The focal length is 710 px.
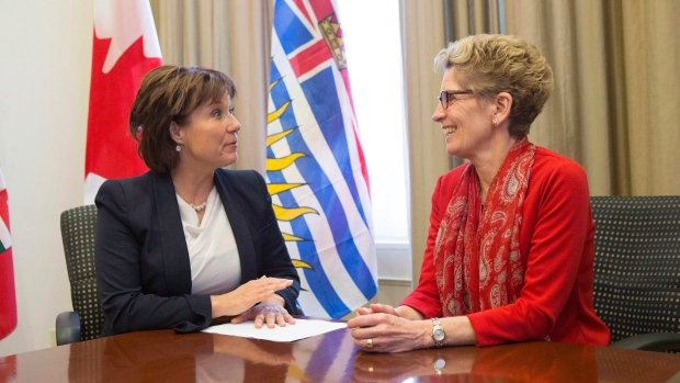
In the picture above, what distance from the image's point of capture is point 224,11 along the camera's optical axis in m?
3.74

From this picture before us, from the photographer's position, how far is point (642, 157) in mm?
2477

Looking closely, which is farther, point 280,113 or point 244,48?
point 244,48

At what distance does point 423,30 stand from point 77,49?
2.16 metres

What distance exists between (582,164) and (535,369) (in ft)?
4.97

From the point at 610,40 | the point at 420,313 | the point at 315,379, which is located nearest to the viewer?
the point at 315,379

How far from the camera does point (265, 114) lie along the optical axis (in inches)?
143

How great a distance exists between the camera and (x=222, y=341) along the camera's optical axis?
1.64 metres

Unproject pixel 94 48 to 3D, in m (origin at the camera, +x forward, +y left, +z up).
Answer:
(3.39, 1.17, 0.68)

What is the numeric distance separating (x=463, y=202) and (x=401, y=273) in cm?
153

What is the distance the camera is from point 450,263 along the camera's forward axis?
1.83 m

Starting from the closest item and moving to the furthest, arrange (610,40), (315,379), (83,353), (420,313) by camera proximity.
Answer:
(315,379)
(83,353)
(420,313)
(610,40)

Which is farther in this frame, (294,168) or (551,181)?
(294,168)

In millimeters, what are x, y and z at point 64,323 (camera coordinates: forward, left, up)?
(2141, 834, -398)

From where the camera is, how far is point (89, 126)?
332 cm

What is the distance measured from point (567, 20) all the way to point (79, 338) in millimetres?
2003

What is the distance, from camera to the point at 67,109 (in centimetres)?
400

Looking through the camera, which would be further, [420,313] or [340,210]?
[340,210]

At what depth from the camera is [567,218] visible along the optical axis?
63.7 inches

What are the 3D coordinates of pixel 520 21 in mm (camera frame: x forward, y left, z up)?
(2688, -685, 645)

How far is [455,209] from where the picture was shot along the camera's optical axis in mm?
1879

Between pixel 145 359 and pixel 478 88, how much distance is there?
3.46 feet

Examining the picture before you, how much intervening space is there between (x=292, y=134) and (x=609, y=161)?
4.14 feet
